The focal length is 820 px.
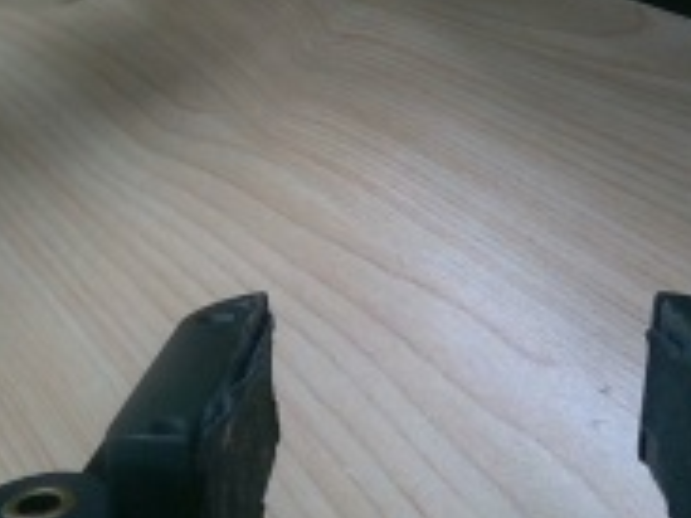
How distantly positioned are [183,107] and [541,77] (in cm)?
12.5

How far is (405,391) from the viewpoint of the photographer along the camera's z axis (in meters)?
0.190

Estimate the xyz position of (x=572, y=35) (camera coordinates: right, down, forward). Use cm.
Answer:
(6.4, -6.3, 23.3)

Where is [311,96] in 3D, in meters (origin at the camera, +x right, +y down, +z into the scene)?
(-0.010, -0.051, 0.265)

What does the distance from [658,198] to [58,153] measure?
0.211m

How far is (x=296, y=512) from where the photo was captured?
0.185m

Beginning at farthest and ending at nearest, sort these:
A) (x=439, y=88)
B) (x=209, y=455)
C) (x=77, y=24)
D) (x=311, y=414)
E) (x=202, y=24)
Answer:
(x=77, y=24) → (x=202, y=24) → (x=439, y=88) → (x=311, y=414) → (x=209, y=455)

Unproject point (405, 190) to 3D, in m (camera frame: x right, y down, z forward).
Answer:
(0.017, -0.018, 0.226)

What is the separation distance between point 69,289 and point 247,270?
6.4 centimetres

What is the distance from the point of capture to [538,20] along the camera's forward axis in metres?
0.242

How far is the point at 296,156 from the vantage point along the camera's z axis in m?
0.252

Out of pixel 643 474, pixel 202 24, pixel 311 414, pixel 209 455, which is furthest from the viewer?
pixel 202 24

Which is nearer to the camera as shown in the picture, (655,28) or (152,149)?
(655,28)

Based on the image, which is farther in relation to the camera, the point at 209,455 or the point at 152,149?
the point at 152,149

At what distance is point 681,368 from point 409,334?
112 mm

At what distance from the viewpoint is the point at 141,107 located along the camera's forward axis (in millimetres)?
300

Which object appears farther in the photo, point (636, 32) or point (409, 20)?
point (409, 20)

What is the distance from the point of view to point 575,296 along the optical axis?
7.32 inches

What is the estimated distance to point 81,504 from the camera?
68mm

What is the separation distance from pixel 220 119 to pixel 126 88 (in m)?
0.054

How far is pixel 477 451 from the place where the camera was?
17.5cm

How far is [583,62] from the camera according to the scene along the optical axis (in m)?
0.226

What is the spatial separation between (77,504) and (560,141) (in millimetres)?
173
